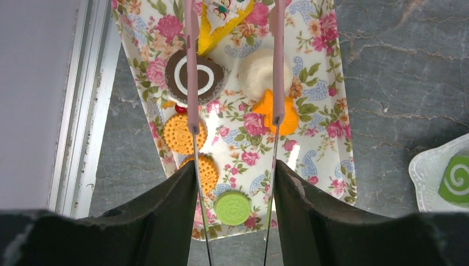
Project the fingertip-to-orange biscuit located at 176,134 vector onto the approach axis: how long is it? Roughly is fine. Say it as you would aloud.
nine centimetres
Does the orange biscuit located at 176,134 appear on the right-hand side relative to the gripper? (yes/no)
no
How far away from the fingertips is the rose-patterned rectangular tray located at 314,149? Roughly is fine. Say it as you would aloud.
sixteen centimetres
